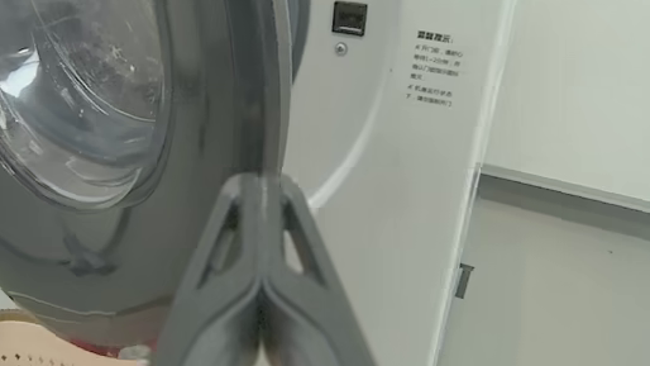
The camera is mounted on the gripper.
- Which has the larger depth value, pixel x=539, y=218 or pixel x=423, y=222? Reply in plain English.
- Comparing pixel x=423, y=222 and pixel x=539, y=218, the more distant object is pixel x=539, y=218.
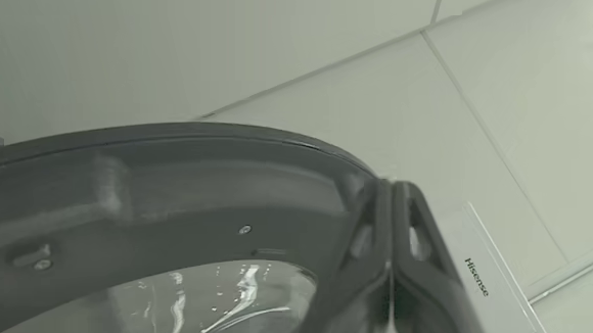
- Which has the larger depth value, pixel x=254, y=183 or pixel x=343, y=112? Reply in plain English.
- Comparing pixel x=343, y=112 and pixel x=254, y=183, the more distant object is pixel x=343, y=112.
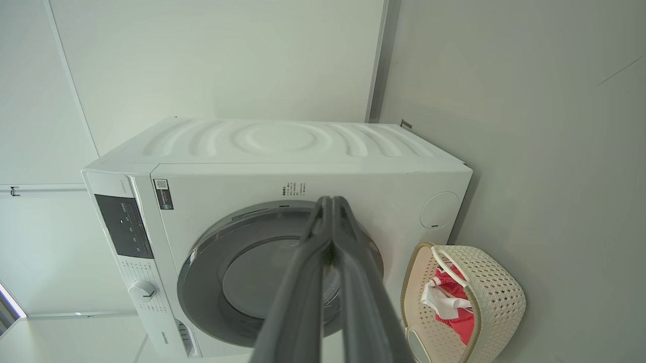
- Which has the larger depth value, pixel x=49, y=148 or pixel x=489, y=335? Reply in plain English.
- Comparing pixel x=489, y=335 and pixel x=49, y=148, the more distant object is pixel x=49, y=148.
